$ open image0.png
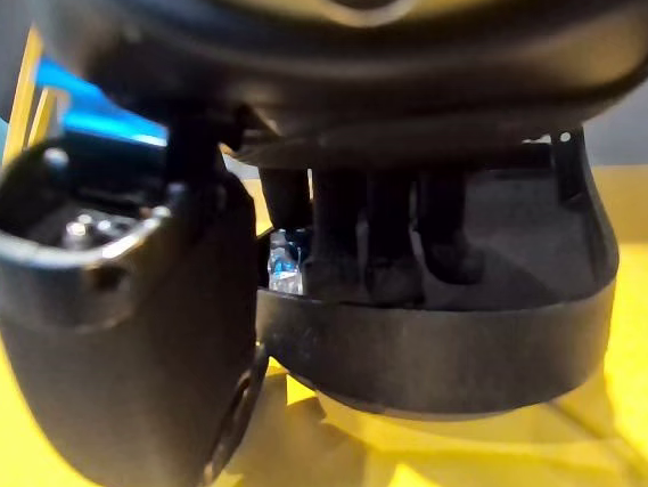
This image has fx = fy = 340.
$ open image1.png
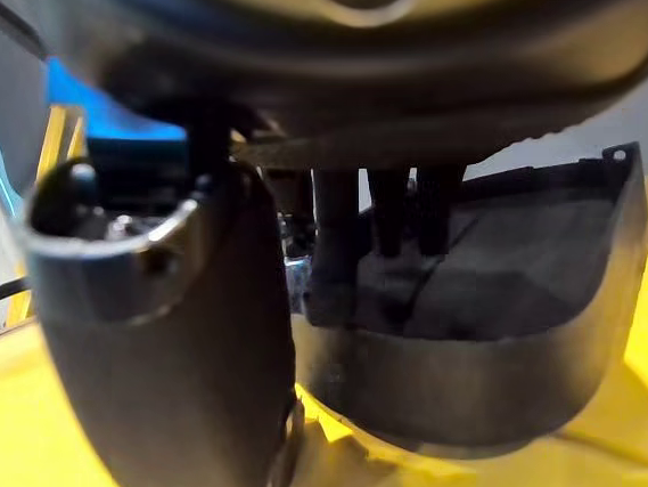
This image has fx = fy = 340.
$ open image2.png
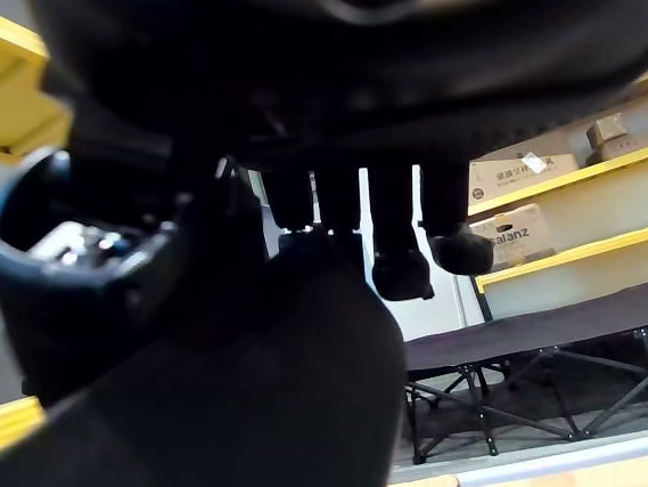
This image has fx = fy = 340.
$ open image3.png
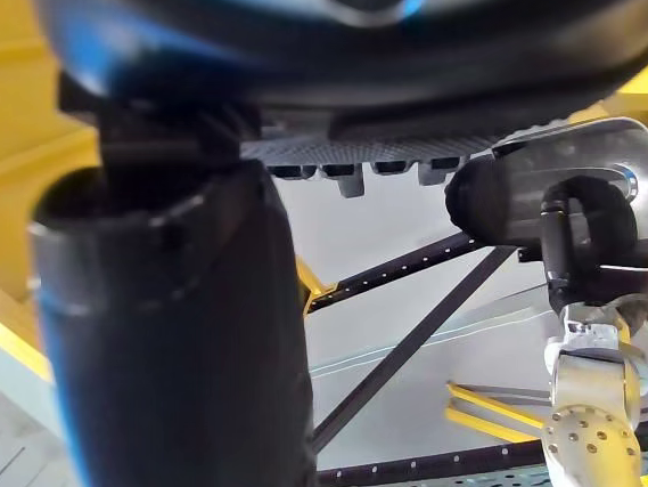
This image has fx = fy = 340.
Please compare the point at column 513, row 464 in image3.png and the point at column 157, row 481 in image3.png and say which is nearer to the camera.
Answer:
The point at column 157, row 481 in image3.png
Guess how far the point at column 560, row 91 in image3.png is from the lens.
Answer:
2.1 in
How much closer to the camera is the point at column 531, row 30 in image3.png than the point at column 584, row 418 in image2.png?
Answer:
55.4 in
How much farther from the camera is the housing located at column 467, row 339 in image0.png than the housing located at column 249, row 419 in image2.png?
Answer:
1.2 in
